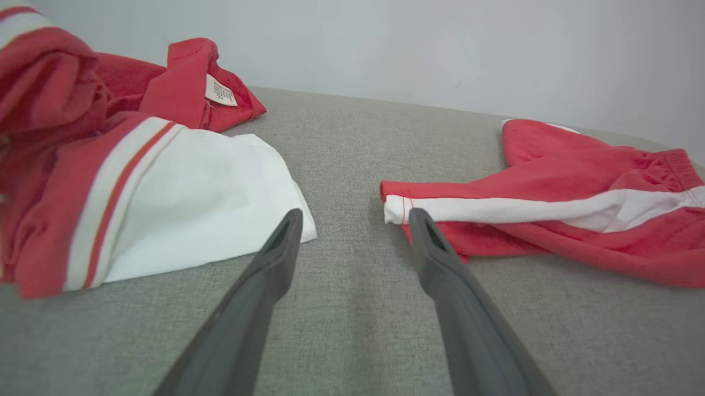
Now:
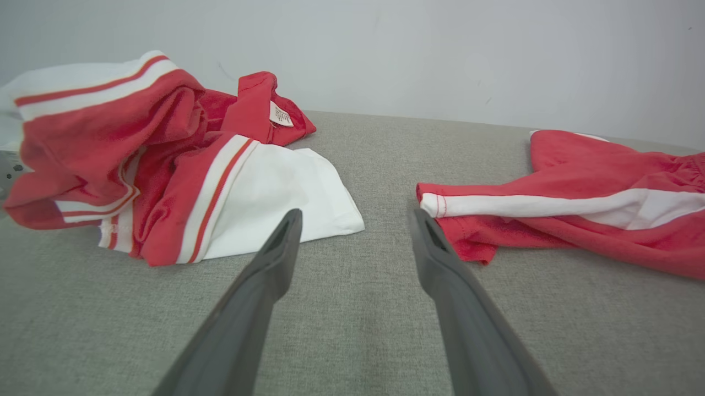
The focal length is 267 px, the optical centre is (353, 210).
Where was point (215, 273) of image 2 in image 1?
[119, 301]
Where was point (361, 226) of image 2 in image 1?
[313, 234]
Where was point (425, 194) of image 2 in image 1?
[389, 197]
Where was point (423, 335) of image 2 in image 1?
[383, 373]
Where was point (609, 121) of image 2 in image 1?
[574, 111]
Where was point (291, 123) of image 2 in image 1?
[234, 102]
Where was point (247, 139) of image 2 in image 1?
[166, 123]
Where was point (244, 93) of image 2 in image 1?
[175, 63]
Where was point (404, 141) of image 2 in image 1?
[369, 127]
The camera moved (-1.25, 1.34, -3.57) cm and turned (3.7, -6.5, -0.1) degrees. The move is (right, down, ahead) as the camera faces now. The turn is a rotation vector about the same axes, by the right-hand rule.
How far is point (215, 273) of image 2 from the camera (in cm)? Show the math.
Match in image 1: (119, 301)
Lens distortion: too large to triangulate
Depth ≈ 17.6 cm
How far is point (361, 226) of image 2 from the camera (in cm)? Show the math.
Match in image 1: (313, 234)
Lens distortion: small
Without the rotation = (313, 234) rotated by (-3.7, 6.5, 0.1) degrees = (343, 251)
Disparity in y = 251 - 226 = 25 px
Pixels from centre = 251 - 210 = 41 px
Depth = (focal length * move down - pixels from centre * move ahead) / disparity = (267 * 1.34 - 41 * (-3.57)) / 25 = (357.78 - (-146.37)) / 25 = 504.15 / 25 = 20.2 cm
